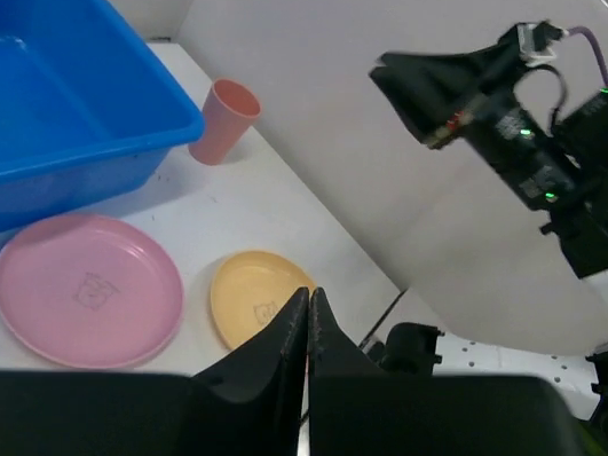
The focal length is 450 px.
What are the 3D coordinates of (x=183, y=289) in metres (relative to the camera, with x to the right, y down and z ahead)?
(-0.153, 0.078, 0.579)

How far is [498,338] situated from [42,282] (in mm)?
753

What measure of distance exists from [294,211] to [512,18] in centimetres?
46.9

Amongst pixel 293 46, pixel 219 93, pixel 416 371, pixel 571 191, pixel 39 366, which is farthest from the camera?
pixel 293 46

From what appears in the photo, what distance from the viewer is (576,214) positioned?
392 millimetres

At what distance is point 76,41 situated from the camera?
2.196ft

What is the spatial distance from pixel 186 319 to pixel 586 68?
2.149ft

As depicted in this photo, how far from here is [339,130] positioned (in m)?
0.873

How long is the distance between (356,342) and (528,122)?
44.9 centimetres

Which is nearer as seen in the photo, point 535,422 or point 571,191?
point 535,422

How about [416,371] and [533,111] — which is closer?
[416,371]

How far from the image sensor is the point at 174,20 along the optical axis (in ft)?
3.182

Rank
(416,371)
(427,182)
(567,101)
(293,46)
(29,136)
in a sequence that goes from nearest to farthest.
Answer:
(416,371), (29,136), (567,101), (427,182), (293,46)

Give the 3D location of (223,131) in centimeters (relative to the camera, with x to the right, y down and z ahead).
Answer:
(-12.7, -15.4, 73.3)

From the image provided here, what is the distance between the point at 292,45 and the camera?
86.8cm

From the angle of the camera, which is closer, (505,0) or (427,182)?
(505,0)

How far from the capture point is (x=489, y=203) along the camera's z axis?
76.7cm

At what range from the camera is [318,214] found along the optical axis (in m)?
0.882

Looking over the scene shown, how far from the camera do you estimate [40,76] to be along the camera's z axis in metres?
0.687

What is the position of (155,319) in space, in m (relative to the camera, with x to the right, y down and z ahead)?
(-0.179, 0.110, 0.547)

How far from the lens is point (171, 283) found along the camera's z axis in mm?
581

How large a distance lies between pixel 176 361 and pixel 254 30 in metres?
0.660
